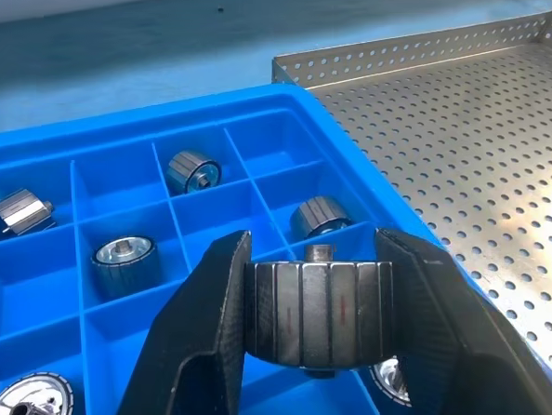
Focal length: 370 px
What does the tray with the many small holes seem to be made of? It seems to be made of metal.
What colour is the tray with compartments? The tray with compartments is blue.
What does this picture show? A black two-fingered gripper holds a ribbed cylindrical part above a divided tray with similar parts in some of its compartments, next to a perforated tray.
Please report the distance between the lens and pixel (30, 90). Roughly 14 in.
